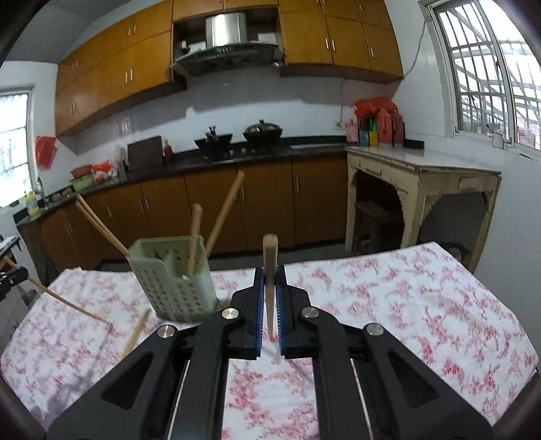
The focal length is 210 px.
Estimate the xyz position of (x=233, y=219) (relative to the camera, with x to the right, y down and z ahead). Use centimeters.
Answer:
(-27.4, -0.6, 152.0)

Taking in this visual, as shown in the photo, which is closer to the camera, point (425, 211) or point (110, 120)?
point (425, 211)

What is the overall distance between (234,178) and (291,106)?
0.949m

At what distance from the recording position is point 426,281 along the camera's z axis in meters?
0.352

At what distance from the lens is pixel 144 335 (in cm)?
28.8

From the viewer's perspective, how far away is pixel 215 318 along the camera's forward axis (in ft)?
0.244

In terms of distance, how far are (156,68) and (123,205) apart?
45.96 inches

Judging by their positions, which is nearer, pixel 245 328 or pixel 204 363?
pixel 204 363

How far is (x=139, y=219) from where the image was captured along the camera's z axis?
4.785 feet

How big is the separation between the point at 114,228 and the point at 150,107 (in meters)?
1.226

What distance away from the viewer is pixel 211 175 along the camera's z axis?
1379mm

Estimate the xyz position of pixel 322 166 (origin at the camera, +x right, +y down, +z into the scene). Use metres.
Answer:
(0.361, -0.373, 1.401)

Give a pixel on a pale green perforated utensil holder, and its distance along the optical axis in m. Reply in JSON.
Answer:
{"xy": [174, 284], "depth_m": 0.289}

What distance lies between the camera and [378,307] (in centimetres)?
32.3

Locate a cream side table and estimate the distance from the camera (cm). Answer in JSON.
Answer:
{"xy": [419, 176], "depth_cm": 62.3}

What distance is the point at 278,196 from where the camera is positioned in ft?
4.831

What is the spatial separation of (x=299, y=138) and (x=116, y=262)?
2173 mm

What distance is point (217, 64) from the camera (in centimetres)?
136.1
